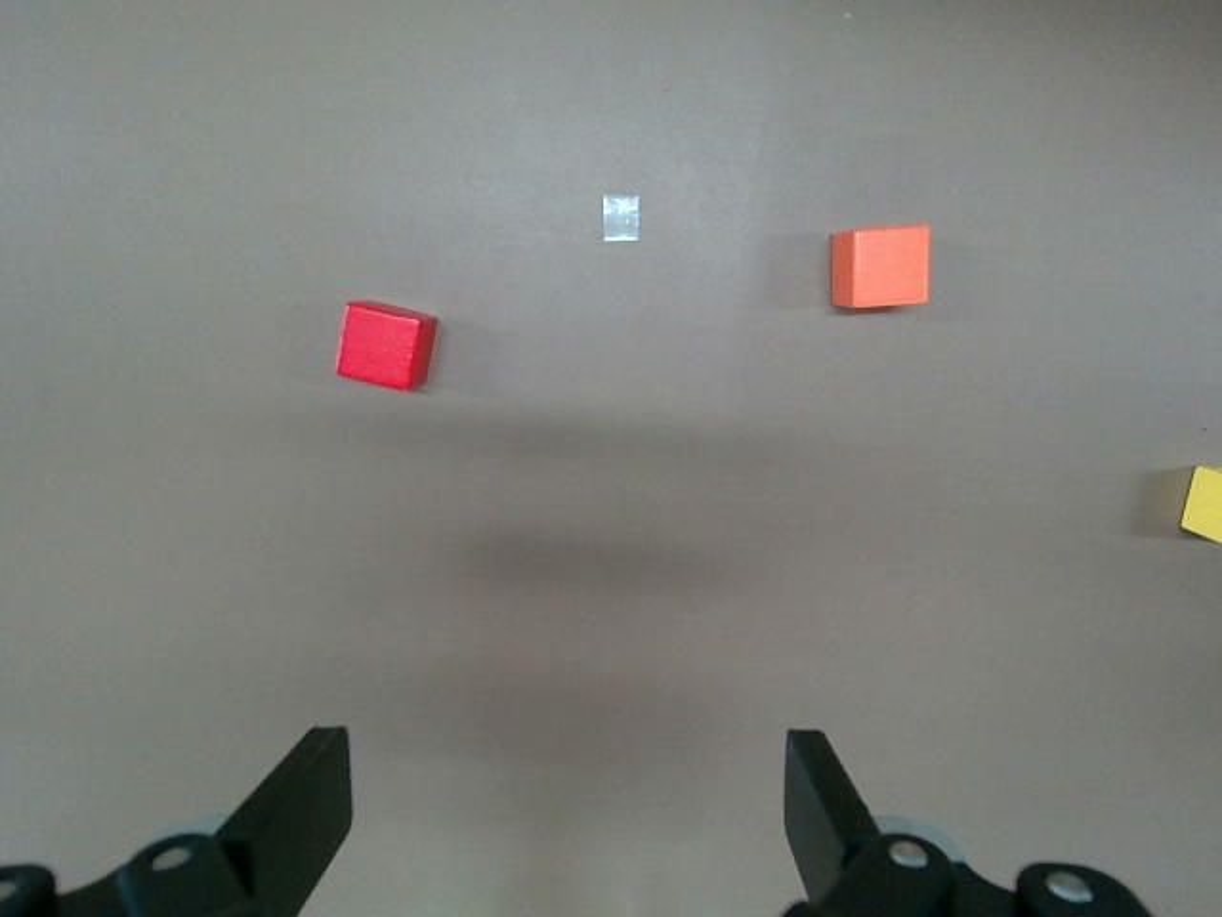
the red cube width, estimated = 0.059 metres.
